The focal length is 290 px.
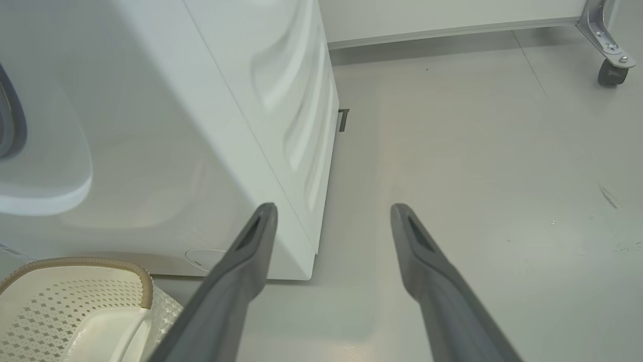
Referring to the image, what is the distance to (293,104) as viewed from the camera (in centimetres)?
40.4

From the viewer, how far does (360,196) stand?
0.57m

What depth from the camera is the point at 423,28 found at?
0.76m

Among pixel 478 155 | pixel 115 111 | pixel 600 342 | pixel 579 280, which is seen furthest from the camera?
pixel 478 155

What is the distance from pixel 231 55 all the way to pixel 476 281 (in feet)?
1.42

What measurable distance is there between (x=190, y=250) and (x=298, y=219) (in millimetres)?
152

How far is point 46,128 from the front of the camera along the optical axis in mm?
260

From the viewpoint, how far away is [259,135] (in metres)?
0.30

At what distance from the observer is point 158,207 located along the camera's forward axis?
0.996 ft

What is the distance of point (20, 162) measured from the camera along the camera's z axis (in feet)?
1.00

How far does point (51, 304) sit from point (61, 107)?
1.359ft

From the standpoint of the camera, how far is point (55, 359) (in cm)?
44.0

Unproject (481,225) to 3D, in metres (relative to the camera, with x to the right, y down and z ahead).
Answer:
(0.267, 0.073, 0.479)

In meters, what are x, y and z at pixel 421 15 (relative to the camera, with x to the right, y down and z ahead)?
(0.242, -0.404, 0.736)

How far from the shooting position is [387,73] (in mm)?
825

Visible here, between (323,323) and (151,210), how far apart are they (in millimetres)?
284

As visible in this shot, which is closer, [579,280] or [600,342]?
[600,342]

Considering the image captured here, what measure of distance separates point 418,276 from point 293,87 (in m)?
0.37

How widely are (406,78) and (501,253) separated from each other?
1.719 feet

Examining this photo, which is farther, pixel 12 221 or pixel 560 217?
pixel 560 217

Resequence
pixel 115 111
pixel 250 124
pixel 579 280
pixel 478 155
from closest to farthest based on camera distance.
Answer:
1. pixel 115 111
2. pixel 250 124
3. pixel 579 280
4. pixel 478 155

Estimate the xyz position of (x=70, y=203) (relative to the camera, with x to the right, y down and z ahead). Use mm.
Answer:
(-293, 25, 325)

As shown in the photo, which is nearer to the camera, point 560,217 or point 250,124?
point 250,124
